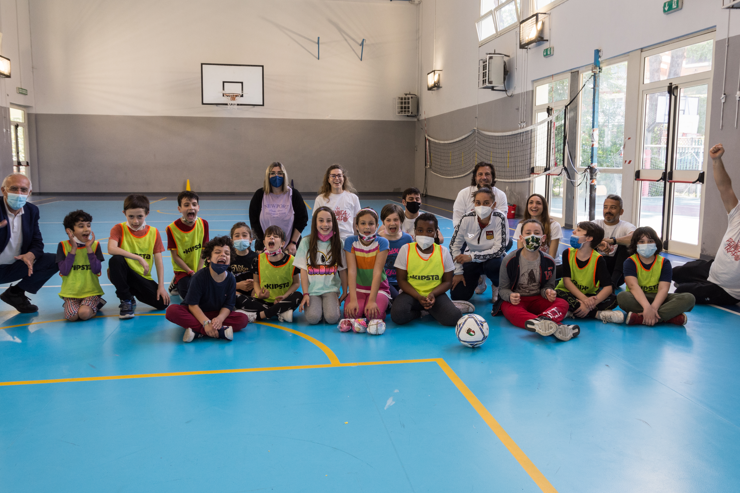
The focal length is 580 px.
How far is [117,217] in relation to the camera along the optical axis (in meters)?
12.8

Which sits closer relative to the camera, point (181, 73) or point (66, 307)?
point (66, 307)

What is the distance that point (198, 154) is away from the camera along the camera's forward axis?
20.7 metres

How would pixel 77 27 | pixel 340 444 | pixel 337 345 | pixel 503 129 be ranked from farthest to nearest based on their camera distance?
pixel 77 27
pixel 503 129
pixel 337 345
pixel 340 444

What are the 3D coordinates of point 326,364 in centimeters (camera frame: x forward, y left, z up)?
(389, 29, -78)

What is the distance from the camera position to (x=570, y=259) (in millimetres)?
5094

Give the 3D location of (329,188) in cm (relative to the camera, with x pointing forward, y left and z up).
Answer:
(597, 41, 59)

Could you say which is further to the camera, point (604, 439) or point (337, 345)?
point (337, 345)

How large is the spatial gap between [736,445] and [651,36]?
7.50 meters

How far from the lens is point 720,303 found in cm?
549

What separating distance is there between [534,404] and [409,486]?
3.64ft

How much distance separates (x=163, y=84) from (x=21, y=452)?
19.5m

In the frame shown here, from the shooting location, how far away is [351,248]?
4.91 m

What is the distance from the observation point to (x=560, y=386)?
3486mm

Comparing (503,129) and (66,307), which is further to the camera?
(503,129)

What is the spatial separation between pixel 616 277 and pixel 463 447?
3259 millimetres

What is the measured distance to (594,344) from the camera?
4320 millimetres

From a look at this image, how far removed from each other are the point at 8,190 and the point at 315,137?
16596 mm

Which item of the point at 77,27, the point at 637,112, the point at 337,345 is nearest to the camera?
the point at 337,345

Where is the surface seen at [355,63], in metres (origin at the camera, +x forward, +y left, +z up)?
(21.03, 0.53, 6.58)

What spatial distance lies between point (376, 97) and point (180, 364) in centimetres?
1862

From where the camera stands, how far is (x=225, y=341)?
175 inches

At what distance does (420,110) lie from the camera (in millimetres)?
21172
